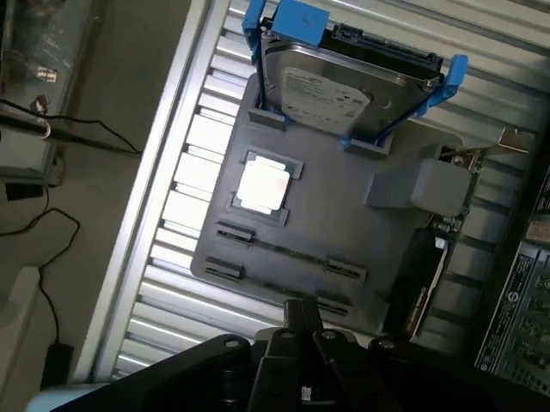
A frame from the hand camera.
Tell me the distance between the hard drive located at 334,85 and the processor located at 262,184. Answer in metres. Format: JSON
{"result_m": 0.127}
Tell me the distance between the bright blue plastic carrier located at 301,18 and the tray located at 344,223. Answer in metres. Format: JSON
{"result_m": 0.198}
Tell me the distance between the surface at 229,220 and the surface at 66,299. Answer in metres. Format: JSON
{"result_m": 1.183}
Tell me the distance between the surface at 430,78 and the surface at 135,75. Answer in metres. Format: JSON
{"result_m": 1.194}
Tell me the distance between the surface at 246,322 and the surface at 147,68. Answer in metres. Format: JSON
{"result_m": 1.086}
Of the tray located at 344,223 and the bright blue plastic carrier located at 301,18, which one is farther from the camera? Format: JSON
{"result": "tray"}
